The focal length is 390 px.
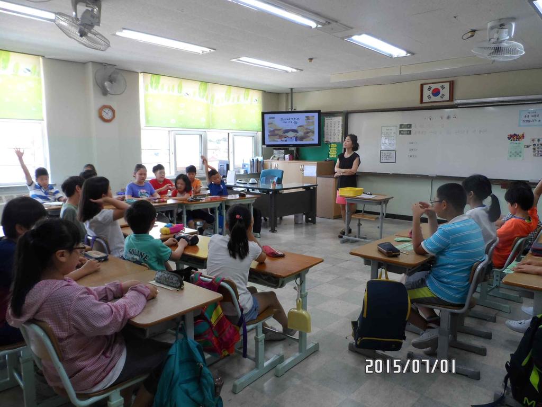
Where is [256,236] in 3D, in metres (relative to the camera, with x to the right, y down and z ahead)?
(-0.22, 0.52, 6.15)

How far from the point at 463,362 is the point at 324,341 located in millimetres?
920

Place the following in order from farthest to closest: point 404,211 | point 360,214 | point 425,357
point 404,211
point 360,214
point 425,357

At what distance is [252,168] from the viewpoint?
28.6ft

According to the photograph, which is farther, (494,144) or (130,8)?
(494,144)

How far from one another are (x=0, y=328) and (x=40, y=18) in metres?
3.29

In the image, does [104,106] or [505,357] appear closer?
[505,357]

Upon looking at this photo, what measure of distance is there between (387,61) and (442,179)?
8.24 ft

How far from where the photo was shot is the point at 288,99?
30.0 feet

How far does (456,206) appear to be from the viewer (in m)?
2.52

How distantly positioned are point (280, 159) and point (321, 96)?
1653mm

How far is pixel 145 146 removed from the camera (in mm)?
7070

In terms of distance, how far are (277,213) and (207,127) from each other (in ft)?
8.02

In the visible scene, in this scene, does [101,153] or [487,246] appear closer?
[487,246]

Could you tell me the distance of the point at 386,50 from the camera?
525 cm

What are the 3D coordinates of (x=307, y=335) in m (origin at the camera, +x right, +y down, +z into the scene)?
(0.28, 1.00, 2.95)

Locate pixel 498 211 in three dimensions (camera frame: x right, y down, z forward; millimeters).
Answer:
(1932, 65, 3316)

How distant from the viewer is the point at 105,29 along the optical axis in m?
4.27

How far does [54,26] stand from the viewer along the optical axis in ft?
13.6

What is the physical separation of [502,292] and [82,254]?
381 centimetres

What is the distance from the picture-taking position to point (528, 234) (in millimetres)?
3246

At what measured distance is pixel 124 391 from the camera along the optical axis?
6.14 feet

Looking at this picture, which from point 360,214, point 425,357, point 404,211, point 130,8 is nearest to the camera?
point 425,357
